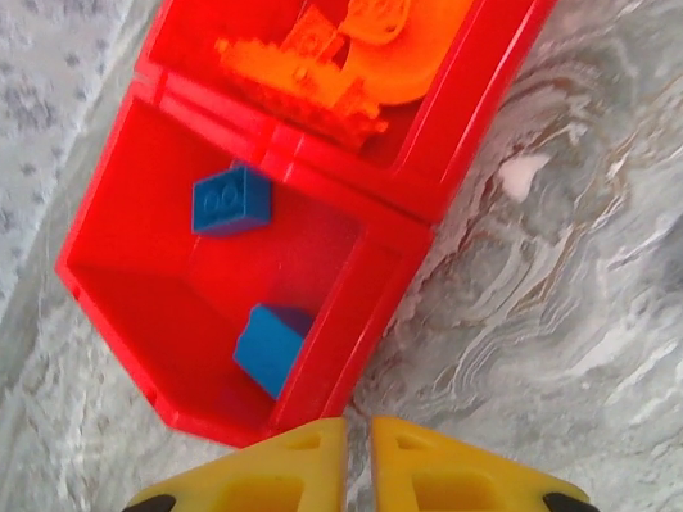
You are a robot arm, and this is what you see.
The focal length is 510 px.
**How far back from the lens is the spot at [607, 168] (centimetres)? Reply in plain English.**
The estimated depth of the spot at [607, 168] from the camera is 19.4 centimetres.

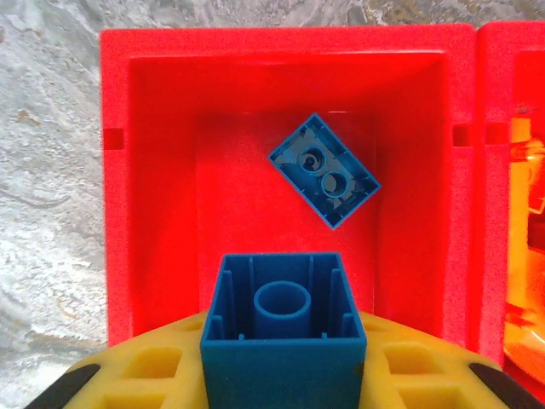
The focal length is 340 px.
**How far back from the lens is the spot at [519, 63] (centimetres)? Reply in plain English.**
The estimated depth of the spot at [519, 63] from the camera is 10.6 centimetres.

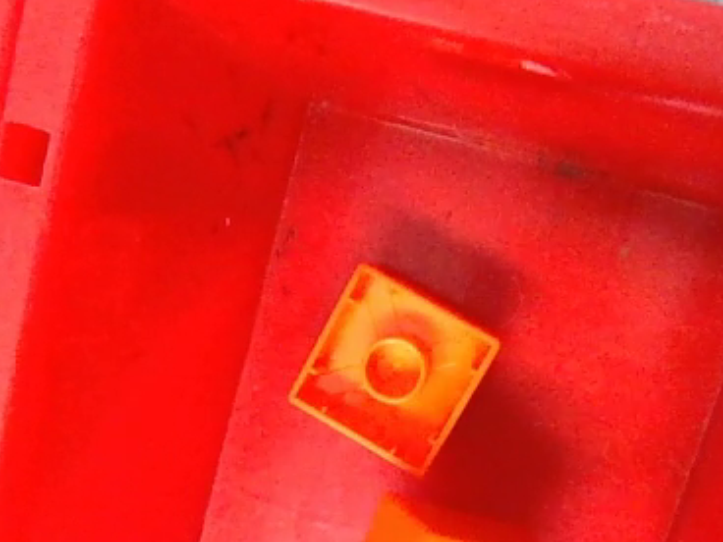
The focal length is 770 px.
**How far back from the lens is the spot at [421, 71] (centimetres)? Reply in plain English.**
The estimated depth of the spot at [421, 71] from the camera is 10.5 centimetres.

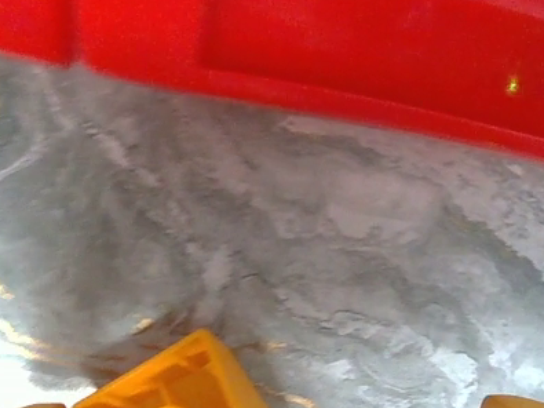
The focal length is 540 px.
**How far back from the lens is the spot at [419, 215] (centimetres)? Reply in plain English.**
The estimated depth of the spot at [419, 215] from the camera is 11.6 centimetres.

